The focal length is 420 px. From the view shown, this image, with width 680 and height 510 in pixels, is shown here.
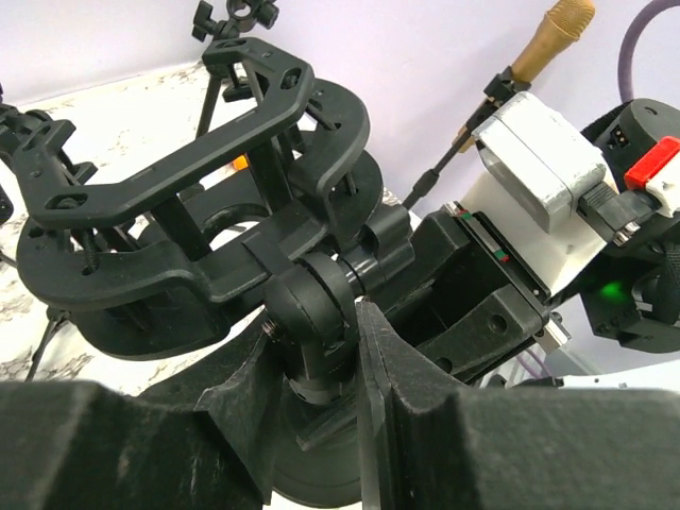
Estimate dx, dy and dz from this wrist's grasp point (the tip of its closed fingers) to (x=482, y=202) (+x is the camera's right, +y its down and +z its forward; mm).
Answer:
(70, -45, 40)

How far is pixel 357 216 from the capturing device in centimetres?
13.9

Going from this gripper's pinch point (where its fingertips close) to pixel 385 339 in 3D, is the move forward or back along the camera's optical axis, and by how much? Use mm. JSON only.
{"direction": "back", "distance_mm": 46}

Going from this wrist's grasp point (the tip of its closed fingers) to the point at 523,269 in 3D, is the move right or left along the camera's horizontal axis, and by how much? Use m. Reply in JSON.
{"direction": "right", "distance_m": 0.085}

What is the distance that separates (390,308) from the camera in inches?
7.81

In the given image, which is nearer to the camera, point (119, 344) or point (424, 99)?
point (119, 344)

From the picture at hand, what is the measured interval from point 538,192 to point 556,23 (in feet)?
1.488

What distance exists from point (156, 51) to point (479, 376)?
0.727m

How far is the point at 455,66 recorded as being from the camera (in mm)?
649

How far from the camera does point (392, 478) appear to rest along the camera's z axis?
0.064 meters

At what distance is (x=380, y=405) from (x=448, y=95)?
0.698 meters

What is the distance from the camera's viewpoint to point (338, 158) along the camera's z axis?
12.0cm

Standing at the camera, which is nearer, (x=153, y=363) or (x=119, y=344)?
(x=119, y=344)

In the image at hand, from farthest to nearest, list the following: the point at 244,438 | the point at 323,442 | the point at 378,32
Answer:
1. the point at 378,32
2. the point at 323,442
3. the point at 244,438

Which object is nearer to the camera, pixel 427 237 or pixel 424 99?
pixel 427 237

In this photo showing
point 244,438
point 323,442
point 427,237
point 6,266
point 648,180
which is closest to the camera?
point 244,438

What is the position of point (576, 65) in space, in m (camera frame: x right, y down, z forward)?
(0.312, -0.260, 0.550)

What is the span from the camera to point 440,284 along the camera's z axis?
0.670ft

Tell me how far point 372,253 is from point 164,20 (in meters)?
0.699

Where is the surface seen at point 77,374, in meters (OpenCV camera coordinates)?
(-0.269, 0.116, 0.417)

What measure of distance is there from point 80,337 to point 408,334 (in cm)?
37.9

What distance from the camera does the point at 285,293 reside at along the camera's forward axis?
0.108 metres

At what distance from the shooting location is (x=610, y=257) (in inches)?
9.13

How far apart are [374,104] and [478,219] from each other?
2.051 feet

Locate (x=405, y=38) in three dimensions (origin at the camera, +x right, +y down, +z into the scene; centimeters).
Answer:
(10.1, -35.7, 66.8)

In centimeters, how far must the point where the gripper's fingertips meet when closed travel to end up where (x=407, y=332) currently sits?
9.3

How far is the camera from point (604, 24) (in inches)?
20.10
